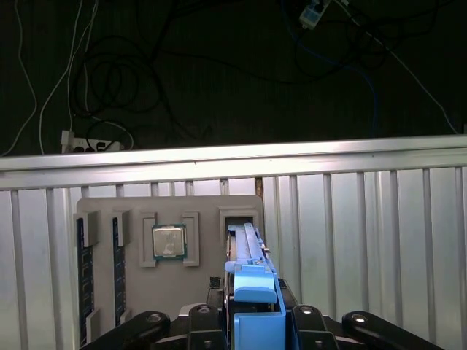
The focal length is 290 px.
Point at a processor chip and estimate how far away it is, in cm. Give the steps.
Location: (169, 240)
Edge pixels: (168, 226), (170, 258)
Apparent span = √((170 − 168)² + (258 − 226)²) = 32 px
Physical span ≈ 3.6 cm
Depth = focal length × physical span / apparent span = 290 × 3.6 / 32 = 32.6 cm
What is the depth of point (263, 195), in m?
0.335
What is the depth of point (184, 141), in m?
1.169
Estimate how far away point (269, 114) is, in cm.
118.2
